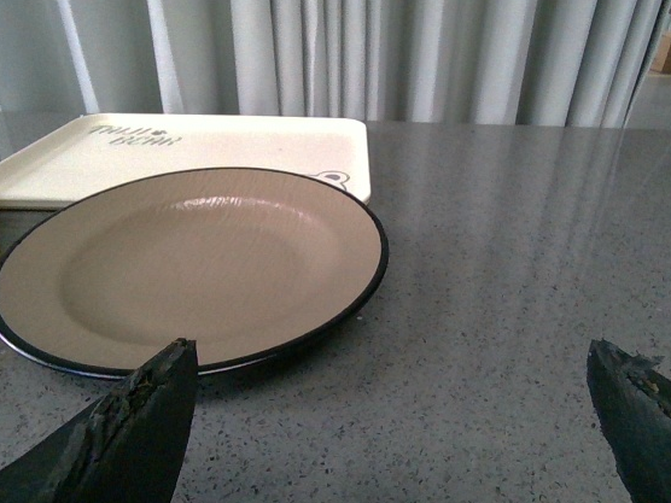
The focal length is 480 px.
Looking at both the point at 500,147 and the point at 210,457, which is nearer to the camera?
the point at 210,457

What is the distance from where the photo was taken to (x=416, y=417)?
0.792 ft

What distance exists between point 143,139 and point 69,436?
1.969ft

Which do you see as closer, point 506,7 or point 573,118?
point 506,7

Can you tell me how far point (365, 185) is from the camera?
1.513 ft

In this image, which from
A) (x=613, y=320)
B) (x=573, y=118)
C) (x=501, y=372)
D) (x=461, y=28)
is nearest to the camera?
(x=501, y=372)

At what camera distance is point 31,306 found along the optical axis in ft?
0.803

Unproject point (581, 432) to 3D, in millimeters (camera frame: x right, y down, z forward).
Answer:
(121, 89, 234)

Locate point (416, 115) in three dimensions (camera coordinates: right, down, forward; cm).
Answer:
(12.1, -20.2, 70.8)

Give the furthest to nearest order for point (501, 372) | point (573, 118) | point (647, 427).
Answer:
point (573, 118)
point (501, 372)
point (647, 427)

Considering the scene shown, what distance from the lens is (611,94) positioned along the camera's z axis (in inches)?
26.33

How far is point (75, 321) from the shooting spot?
0.245 meters

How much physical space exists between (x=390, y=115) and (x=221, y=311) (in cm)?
51.8

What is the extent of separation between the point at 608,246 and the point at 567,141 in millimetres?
286

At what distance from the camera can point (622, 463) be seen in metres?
0.088

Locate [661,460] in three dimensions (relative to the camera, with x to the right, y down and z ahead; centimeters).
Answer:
(5.4, 3.4, 7.8)

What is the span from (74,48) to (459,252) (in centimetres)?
58.9

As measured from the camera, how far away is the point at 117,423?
0.241 feet

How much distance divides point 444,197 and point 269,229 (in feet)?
0.662

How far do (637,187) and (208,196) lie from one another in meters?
0.438

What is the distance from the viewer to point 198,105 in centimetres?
69.9

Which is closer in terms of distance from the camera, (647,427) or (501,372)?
(647,427)

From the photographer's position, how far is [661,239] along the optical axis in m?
0.402
